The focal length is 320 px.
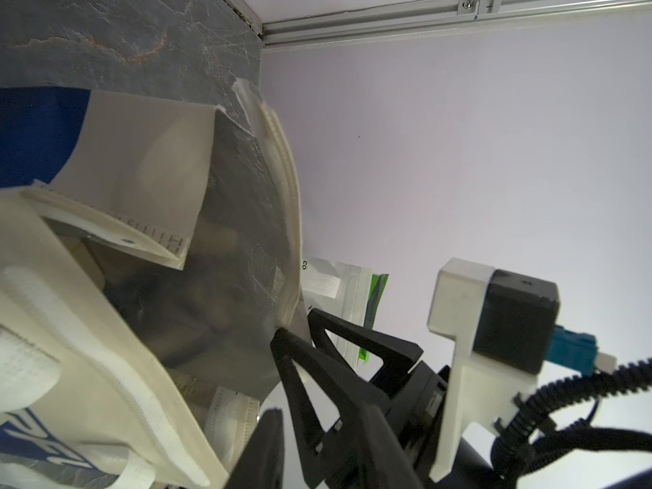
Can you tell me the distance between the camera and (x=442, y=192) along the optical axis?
0.567 metres

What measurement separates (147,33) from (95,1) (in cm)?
6.2

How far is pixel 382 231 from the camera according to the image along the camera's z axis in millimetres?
607

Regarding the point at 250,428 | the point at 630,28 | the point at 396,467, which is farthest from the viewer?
the point at 630,28

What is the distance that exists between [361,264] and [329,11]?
435mm

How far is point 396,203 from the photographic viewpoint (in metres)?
0.594

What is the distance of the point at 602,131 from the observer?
1.599ft

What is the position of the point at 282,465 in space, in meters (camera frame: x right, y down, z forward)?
(-0.013, 0.059, 0.089)

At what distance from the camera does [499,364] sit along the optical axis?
111 mm

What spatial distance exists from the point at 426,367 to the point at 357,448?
0.070m

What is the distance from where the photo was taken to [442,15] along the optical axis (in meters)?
0.520

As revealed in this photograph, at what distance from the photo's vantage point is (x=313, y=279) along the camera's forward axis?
0.394 meters

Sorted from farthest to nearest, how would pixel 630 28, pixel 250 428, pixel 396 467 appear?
pixel 630 28
pixel 250 428
pixel 396 467

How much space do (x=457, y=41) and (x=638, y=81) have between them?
257 millimetres

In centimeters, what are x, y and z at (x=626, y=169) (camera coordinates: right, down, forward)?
(44.1, -10.3, 48.2)

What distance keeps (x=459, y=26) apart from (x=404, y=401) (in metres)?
0.583

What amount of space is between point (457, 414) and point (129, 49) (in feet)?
1.470

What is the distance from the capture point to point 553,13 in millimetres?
485

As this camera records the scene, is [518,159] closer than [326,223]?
Yes

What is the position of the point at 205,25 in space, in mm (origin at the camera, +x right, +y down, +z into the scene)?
(-176, -300, 458)

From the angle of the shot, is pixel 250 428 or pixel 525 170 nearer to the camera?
pixel 250 428

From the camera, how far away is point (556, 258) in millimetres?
522
